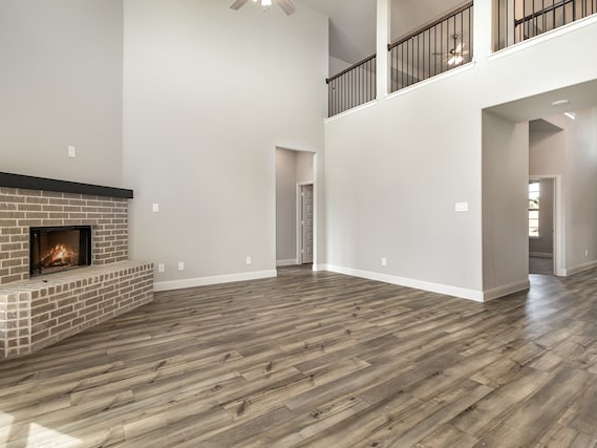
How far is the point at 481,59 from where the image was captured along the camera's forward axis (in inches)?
167

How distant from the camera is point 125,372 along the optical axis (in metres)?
2.23

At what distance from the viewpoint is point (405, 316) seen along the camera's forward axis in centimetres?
363

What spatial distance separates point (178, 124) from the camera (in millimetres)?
4900

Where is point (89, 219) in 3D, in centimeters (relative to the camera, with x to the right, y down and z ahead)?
(-259, -5, 383)

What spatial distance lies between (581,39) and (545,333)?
3.02m

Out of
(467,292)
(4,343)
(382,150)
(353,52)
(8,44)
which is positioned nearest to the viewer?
(4,343)

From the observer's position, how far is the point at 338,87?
7075 millimetres

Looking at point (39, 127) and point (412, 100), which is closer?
point (39, 127)

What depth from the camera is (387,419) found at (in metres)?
1.76

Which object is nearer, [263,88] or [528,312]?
[528,312]

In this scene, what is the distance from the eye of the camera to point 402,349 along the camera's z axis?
2698 millimetres

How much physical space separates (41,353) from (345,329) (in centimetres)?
268

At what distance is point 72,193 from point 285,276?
144 inches

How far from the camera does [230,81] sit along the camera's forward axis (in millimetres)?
5433

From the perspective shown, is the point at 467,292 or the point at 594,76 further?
the point at 467,292

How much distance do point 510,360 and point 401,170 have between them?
11.1 feet

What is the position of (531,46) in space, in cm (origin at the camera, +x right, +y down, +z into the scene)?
(268, -204, 374)

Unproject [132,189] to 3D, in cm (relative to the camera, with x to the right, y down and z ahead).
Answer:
(-241, -50, 451)

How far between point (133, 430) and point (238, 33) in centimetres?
591

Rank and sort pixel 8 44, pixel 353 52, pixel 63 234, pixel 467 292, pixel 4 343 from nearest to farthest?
1. pixel 4 343
2. pixel 8 44
3. pixel 63 234
4. pixel 467 292
5. pixel 353 52

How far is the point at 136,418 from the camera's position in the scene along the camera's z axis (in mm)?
1719

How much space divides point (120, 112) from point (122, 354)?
11.1 feet
